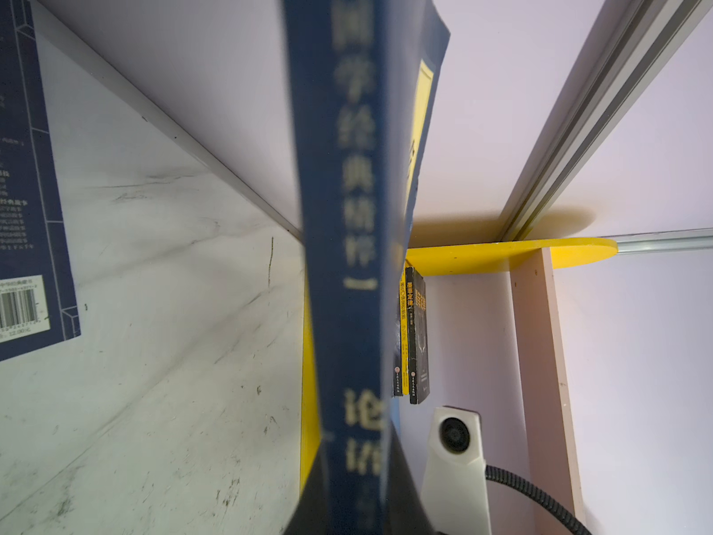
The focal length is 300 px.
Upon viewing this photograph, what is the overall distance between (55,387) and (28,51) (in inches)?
7.20

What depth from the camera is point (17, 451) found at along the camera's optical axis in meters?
0.17

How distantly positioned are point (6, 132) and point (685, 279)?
37.67 inches

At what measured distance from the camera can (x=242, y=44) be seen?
0.23m

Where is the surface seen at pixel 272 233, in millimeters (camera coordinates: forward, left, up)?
(449, 124, 47)

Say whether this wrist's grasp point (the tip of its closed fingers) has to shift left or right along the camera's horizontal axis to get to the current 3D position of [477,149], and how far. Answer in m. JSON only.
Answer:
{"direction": "right", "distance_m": 0.142}

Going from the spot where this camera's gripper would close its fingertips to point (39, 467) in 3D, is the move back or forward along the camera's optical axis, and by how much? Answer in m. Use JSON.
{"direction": "forward", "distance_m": 0.082}

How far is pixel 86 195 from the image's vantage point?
0.21 metres

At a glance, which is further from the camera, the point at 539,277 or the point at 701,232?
the point at 701,232

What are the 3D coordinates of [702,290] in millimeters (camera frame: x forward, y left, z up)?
(586, -686, -42)

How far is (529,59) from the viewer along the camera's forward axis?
241 millimetres

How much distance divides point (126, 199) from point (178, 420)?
18.1 cm

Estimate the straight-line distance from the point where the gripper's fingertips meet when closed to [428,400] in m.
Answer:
0.62

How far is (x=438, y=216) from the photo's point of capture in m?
0.53

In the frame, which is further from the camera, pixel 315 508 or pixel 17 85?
pixel 17 85

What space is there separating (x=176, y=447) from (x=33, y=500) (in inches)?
3.97

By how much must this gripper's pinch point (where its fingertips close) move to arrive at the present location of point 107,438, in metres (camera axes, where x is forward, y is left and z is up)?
(0.118, 0.173, -0.061)

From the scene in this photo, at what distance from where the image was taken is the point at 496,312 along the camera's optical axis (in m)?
0.66

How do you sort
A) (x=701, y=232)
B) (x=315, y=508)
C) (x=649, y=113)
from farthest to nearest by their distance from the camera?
(x=701, y=232) > (x=649, y=113) > (x=315, y=508)

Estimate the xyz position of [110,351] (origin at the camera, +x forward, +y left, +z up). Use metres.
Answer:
(0.218, 0.175, -0.056)

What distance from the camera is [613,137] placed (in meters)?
0.32

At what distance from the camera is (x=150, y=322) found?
24.9cm

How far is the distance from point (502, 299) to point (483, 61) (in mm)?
522

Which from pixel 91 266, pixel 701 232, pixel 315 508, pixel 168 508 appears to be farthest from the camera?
pixel 701 232

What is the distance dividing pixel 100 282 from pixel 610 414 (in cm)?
81.8

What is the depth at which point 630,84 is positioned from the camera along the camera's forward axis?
227 mm
